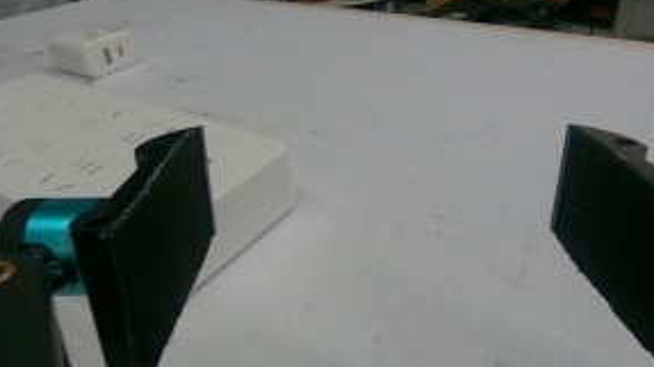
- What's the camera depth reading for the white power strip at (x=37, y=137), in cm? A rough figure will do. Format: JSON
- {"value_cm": 23}
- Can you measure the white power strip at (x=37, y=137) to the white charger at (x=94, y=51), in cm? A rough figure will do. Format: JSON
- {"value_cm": 17}
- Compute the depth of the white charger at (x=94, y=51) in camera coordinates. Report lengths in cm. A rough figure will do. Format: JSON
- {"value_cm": 38}
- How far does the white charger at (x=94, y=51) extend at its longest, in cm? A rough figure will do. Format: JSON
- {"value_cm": 6}
